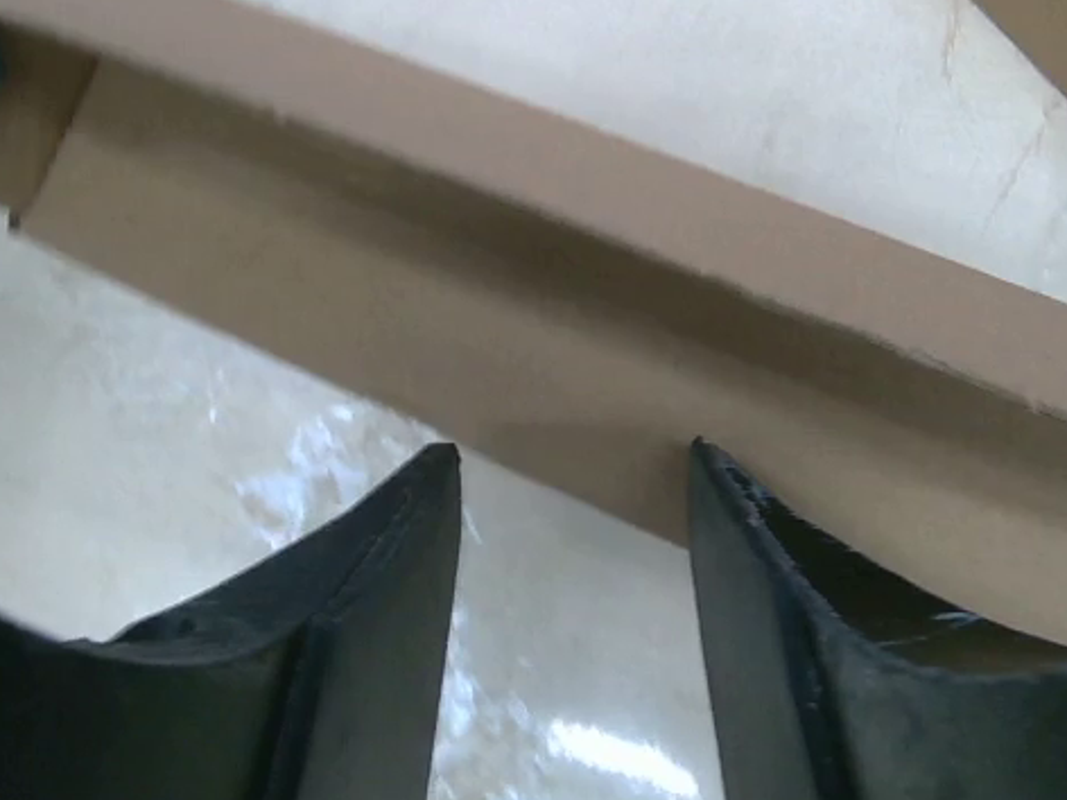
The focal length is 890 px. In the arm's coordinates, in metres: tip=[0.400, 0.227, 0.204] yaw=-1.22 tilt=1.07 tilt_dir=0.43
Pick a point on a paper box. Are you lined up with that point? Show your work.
Paper box: at (586, 274)
Going straight down, the gripper lands at: (577, 464)
Gap right in the picture ≈ 0.003 m
Gap up in the picture ≈ 0.031 m
Picture right, in the arm's axes = (cos(yaw), sin(yaw)) = (cos(-1.22), sin(-1.22)) = (0.344, -0.939)
Picture up, in the arm's axes = (-sin(yaw), cos(yaw)) = (0.939, 0.344)
Move = gap right × picture right + gap up × picture up = 0.003 × (0.344, -0.939) + 0.031 × (0.939, 0.344) = (0.030, 0.008) m
Target = tip + move = (0.400, 0.227) + (0.030, 0.008) = (0.430, 0.235) m
Distance to move = √(0.030² + 0.008²) = 0.031 m
Lined up (within 0.02 m)? 0.031 ≥ 0.02, so no
